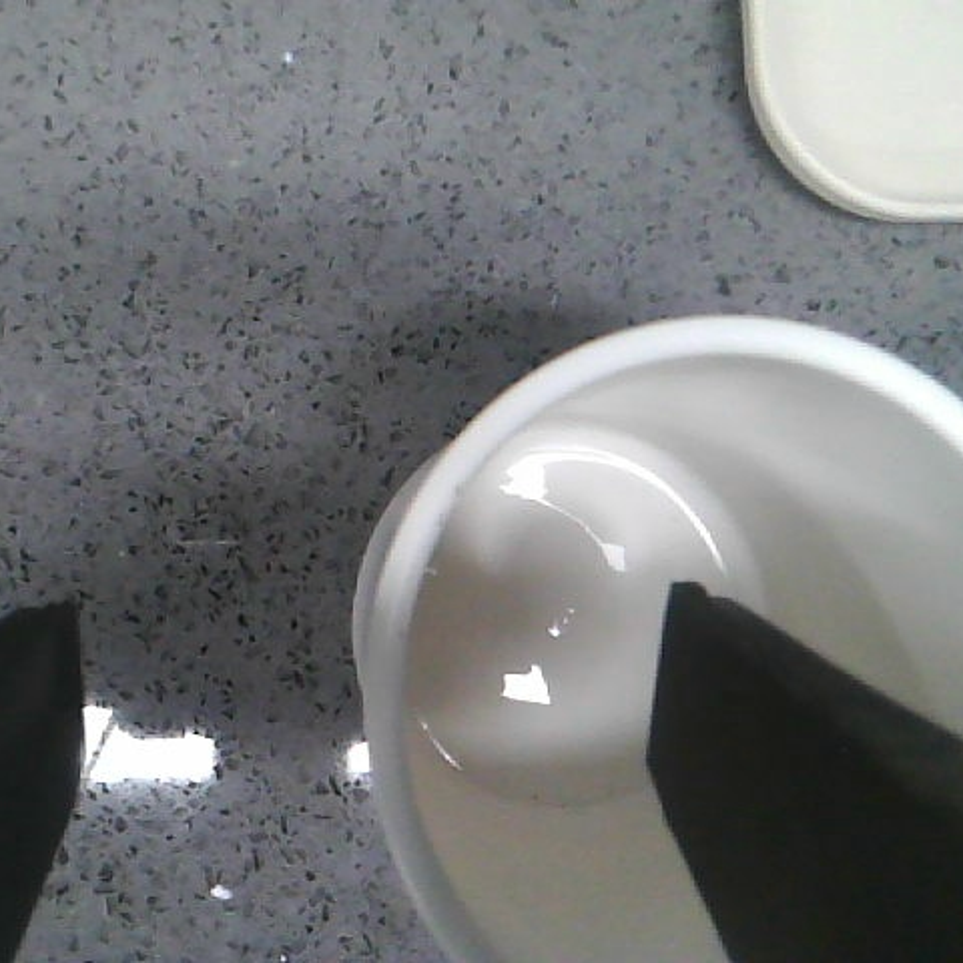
### Is the plate at <891, 103> to the gripper's left or to its right?
right

### In the left-right direction, how far is the white mug at <570, 580> from the fingers (inches)? Number only. Use signs: + is right.
+1.7

### As seen by the hand camera, should the hand move up or down to line up on the plate at <891, 103>?
up

### how far ahead of the gripper tips is the plate at <891, 103> along its axis
Use inches. Number only.
5.3

### Determine if the end effector, advanced 2 in along its pointing direction, would still be short of the white mug at <570, 580>. Return a boolean.
True

